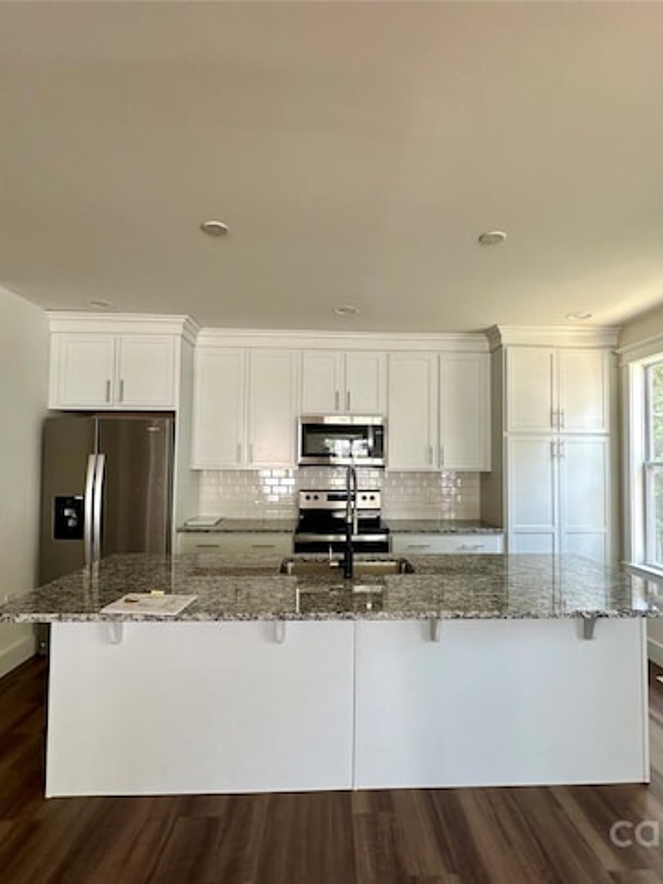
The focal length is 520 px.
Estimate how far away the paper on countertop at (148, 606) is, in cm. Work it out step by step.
Opposite edges: (100, 613), (196, 595)
True size ≈ 34.9 cm
Size in pixels = √((196 - 100)² + (613 - 595)²) = 98 px
Distance = focal length × true size / size in pixels = 520 × 34.9 / 98 = 185.2 cm
